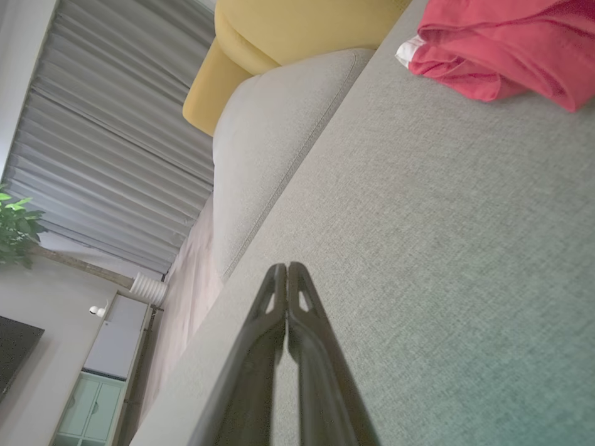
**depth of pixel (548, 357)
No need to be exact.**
0.1 m

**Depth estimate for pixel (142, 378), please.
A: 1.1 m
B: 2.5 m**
B

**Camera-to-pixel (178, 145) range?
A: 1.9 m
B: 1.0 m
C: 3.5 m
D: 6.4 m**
C

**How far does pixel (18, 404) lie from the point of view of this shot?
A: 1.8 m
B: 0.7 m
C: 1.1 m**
A

